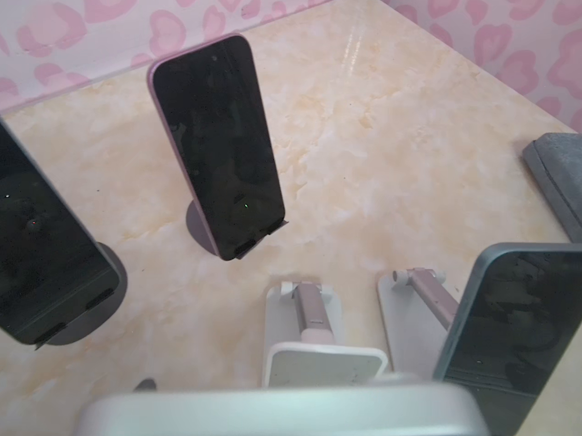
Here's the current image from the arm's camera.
Operator: When passing the phone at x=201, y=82 over to the smartphone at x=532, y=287, does the object travel rightward in the photo?
(A) yes
(B) no
Robot: (A) yes
Operator: Numbering the items starting from the image's right edge, which gets number 1, the smartphone or the phone?
(A) the smartphone
(B) the phone
Robot: (A) the smartphone
